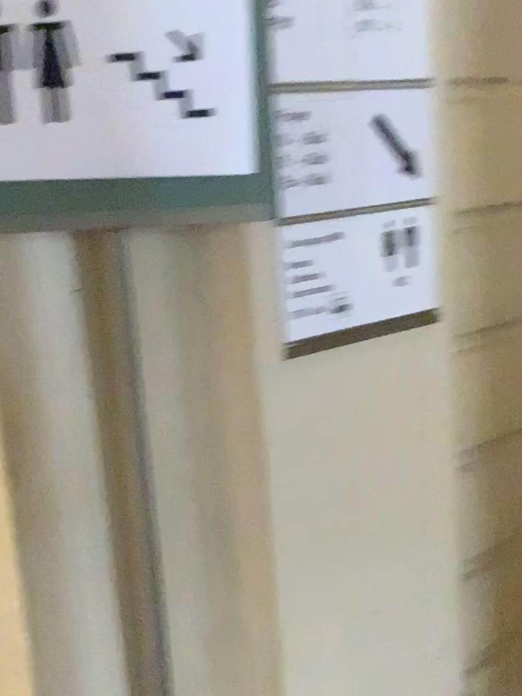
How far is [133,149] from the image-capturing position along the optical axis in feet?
5.04

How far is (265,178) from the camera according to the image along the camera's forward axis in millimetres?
1560

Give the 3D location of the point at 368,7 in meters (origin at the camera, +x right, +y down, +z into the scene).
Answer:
(0.19, -0.61, 1.93)

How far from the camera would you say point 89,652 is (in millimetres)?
2037

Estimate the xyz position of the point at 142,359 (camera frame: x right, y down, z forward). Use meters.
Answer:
(-0.21, 0.02, 1.90)

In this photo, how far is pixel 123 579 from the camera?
6.65ft

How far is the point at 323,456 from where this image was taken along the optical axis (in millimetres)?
1956

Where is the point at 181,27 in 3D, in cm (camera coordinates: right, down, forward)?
(-11, -44, 149)

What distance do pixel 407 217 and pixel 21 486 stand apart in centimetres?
90

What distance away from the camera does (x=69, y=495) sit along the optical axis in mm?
1969

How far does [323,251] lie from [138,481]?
53 cm

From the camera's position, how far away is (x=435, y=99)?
211 cm

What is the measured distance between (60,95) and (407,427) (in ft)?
3.18

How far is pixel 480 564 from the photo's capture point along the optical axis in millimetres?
2561

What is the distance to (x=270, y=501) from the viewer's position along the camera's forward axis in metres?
1.88
